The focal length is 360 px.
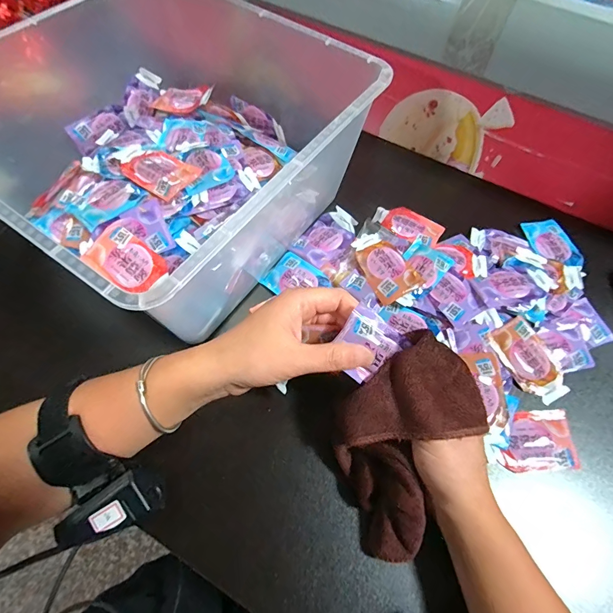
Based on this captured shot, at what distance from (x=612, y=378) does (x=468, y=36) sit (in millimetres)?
354

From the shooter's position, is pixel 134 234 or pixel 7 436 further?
pixel 134 234

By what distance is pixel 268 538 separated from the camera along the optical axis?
0.904ft

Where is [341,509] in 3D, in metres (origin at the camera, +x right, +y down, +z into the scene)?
(0.027, 0.158, 0.281)

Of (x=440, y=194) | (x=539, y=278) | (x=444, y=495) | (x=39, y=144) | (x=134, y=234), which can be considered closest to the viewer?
(x=444, y=495)

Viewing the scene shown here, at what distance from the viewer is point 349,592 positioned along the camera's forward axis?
256 mm

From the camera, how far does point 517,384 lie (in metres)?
0.336

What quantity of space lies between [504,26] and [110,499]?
503 mm

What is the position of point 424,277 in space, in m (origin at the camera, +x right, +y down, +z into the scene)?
(0.118, -0.029, 0.363)

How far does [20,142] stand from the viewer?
16.49 inches

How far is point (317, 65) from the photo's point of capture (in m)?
0.515

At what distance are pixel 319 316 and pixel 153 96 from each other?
363 millimetres

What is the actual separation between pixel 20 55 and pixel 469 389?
673mm

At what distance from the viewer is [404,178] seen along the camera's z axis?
0.501m

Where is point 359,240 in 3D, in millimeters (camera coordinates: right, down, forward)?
(56, -70, 384)

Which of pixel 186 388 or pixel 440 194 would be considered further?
pixel 440 194

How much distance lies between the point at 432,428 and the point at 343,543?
0.385 feet

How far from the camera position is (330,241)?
39.4 centimetres

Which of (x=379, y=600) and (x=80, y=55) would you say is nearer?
(x=379, y=600)

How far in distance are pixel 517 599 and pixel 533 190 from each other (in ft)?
1.365

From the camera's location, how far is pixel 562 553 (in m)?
0.283

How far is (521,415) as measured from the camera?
0.319 meters

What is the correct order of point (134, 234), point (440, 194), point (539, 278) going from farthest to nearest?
point (440, 194) → point (539, 278) → point (134, 234)
